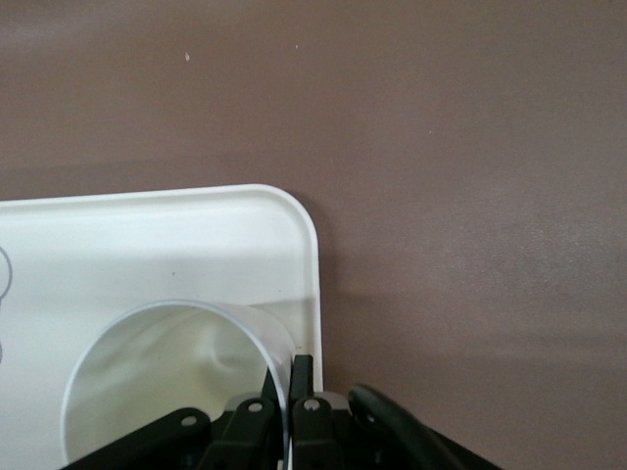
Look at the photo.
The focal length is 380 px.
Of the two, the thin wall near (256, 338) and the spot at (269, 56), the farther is the spot at (269, 56).
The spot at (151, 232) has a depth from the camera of 0.212 meters.
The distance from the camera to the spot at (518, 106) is 0.194 meters.
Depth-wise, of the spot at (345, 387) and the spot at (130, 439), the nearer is the spot at (130, 439).
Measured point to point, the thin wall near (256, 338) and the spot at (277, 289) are 0.070 meters apart.
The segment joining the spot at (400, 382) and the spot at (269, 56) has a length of 0.191 meters.
